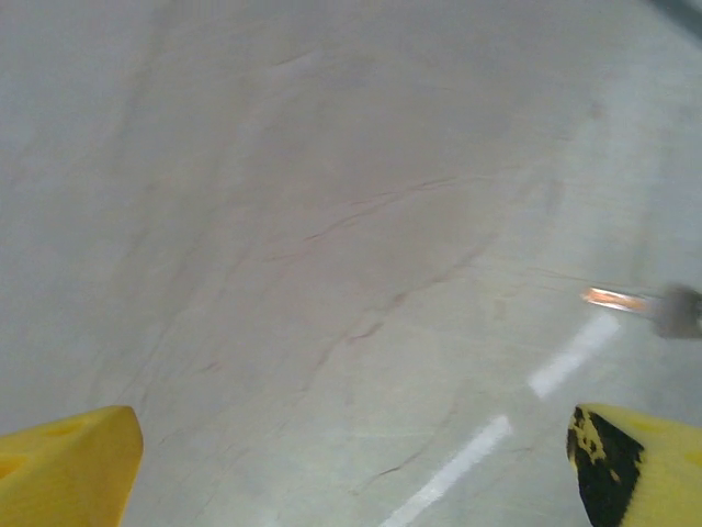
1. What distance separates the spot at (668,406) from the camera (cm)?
Looks like 19.2 centimeters.
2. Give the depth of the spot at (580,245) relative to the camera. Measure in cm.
Estimated at 19.2 centimeters.
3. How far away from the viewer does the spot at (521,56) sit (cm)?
Roughly 18.8 centimeters.
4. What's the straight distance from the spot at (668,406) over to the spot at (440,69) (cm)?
Just about 18.3 centimeters.
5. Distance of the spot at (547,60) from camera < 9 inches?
Yes
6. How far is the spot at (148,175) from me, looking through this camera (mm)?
231 millimeters.
